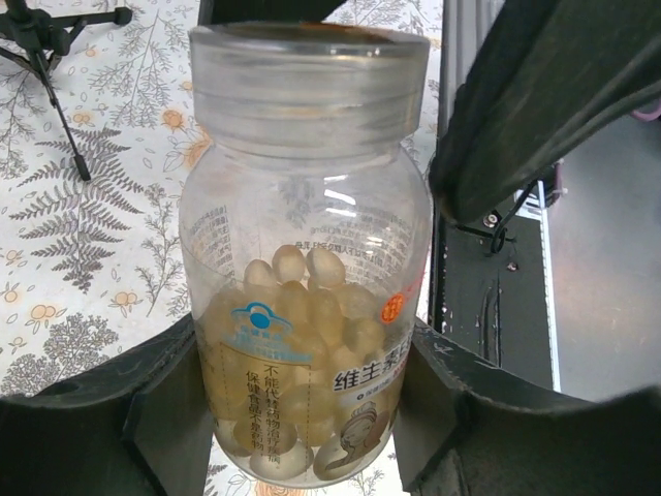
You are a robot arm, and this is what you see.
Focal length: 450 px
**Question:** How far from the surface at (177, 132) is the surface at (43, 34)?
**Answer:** 128 millimeters

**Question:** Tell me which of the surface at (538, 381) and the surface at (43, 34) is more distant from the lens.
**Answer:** The surface at (538, 381)

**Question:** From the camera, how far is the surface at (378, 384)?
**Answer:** 88 millimeters

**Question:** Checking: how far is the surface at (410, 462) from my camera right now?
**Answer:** 103 millimeters

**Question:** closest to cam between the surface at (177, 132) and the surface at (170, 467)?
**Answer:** The surface at (170, 467)

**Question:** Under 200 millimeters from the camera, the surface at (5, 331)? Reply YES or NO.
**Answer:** NO

